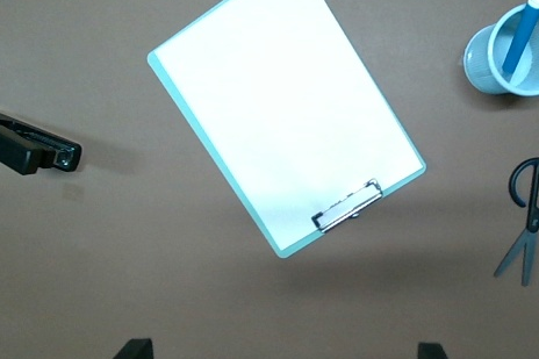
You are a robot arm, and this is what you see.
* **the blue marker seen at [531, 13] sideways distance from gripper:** right by 22 cm
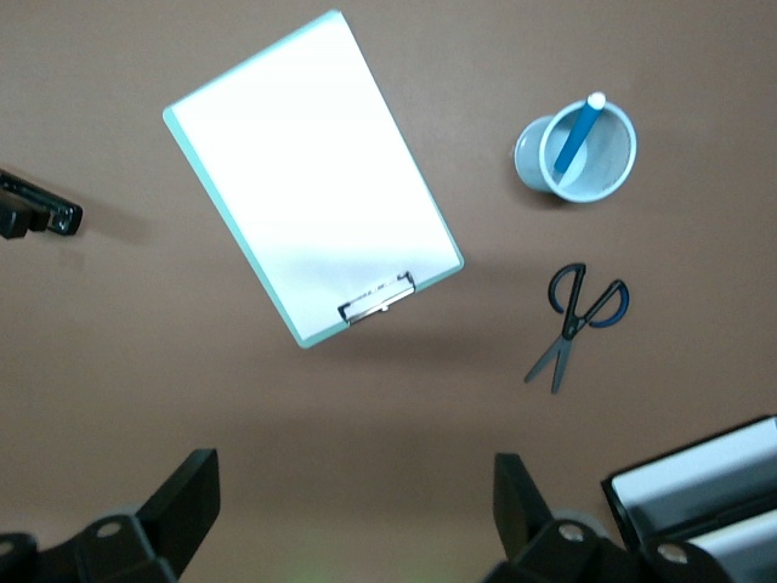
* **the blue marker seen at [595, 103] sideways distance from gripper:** right by 19 cm
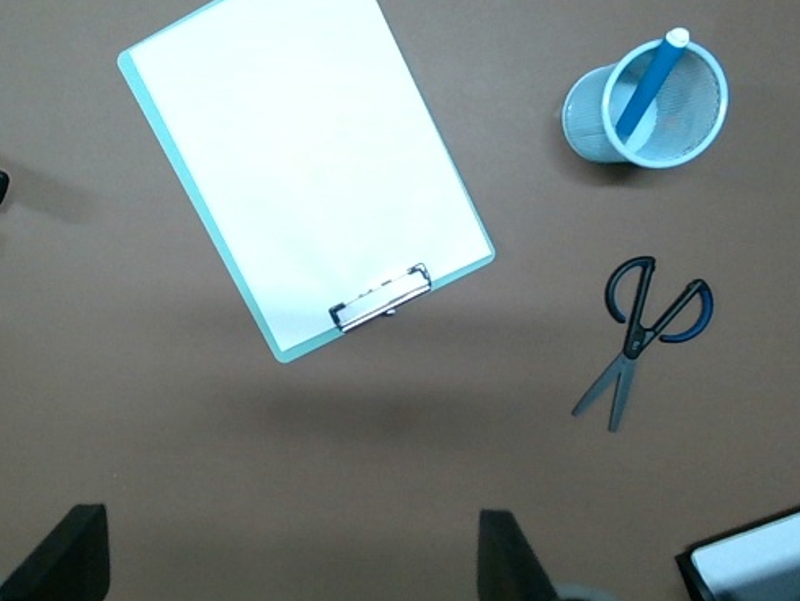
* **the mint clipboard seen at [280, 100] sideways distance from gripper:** left by 4 cm
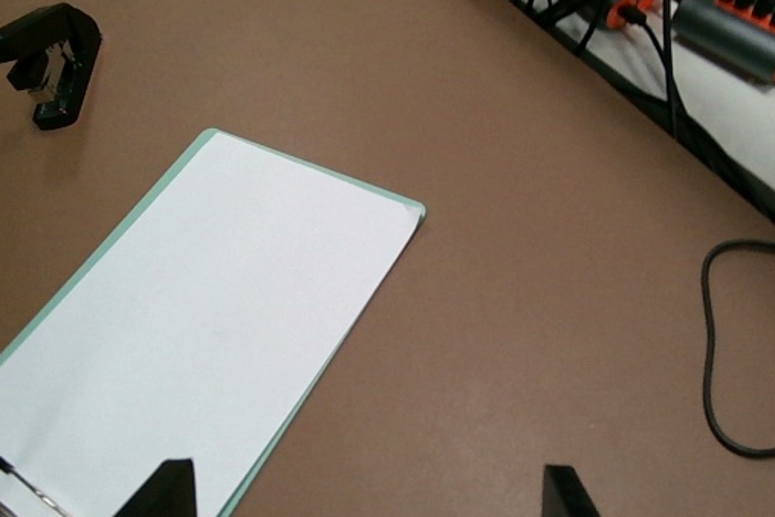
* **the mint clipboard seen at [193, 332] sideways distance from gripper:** left by 14 cm
